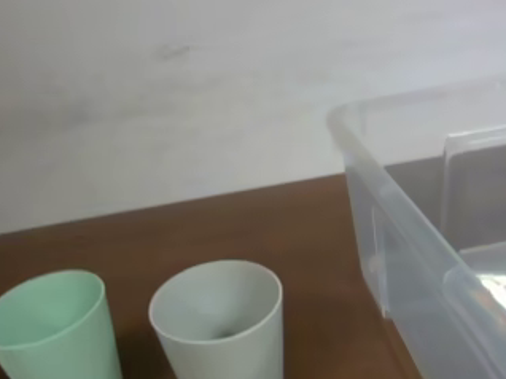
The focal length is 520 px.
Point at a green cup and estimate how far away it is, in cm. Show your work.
Pixel: (62, 376)
Opposite edges: (0, 364), (114, 341)
Apparent span = √((114 − 0)² + (364 − 341)²) = 116 px
Physical span ≈ 6.6 cm
Depth = focal length × physical span ÷ apparent span = 520 × 6.6 ÷ 116 = 29.6 cm
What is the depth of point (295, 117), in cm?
59.2
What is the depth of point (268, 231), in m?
0.530
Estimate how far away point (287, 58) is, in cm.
56.1
